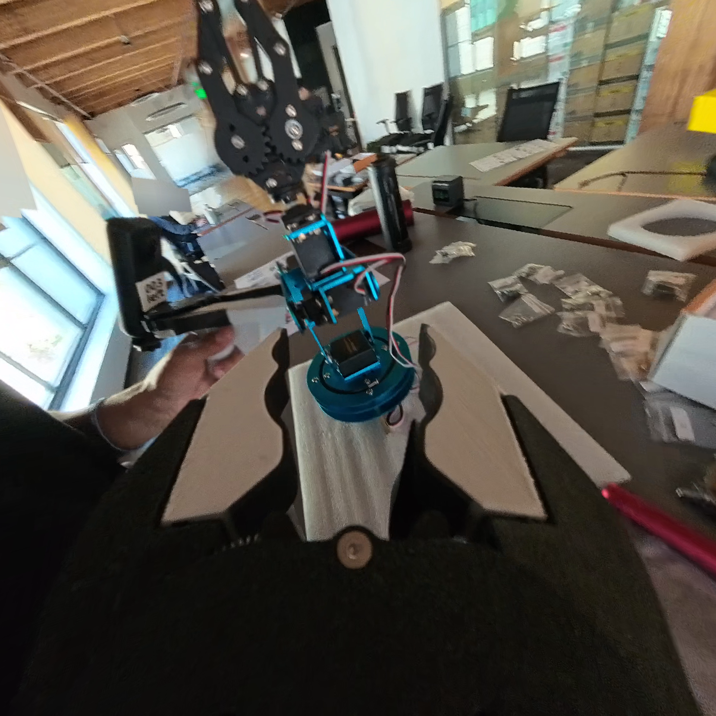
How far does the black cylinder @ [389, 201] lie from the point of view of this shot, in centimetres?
58.9cm
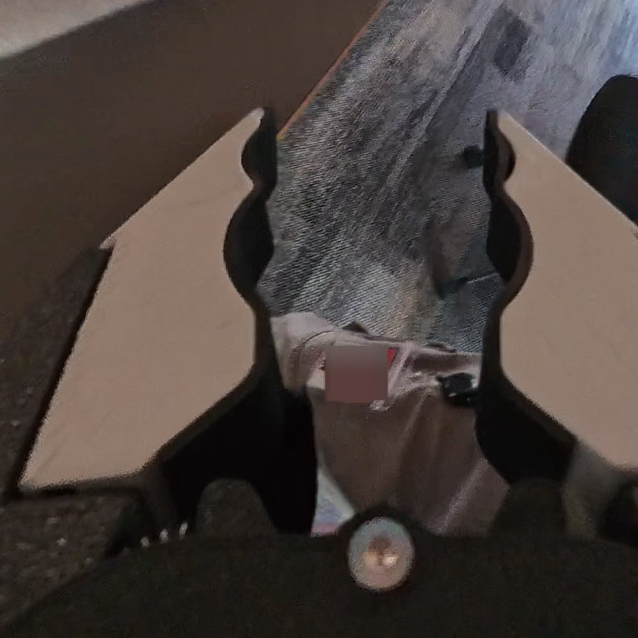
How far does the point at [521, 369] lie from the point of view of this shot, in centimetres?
7.4cm
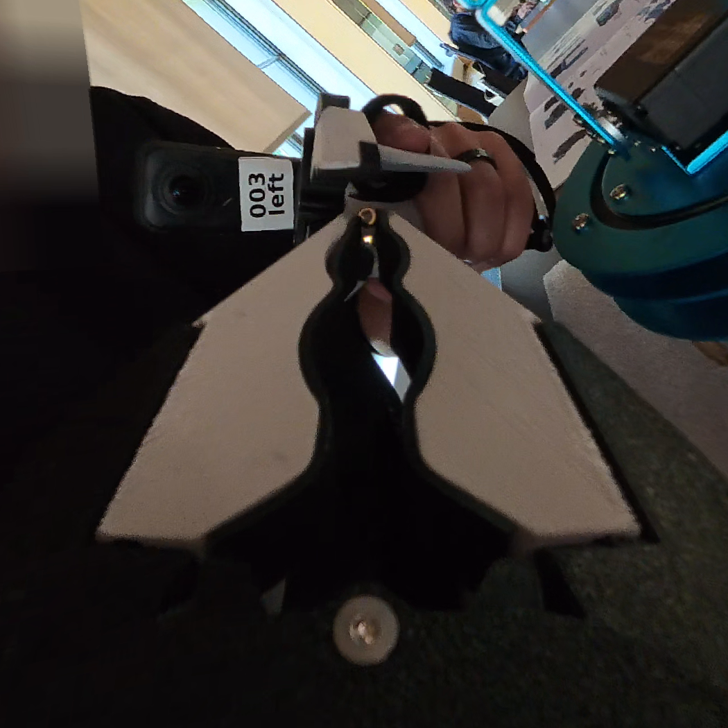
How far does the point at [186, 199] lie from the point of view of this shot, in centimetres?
26.9cm
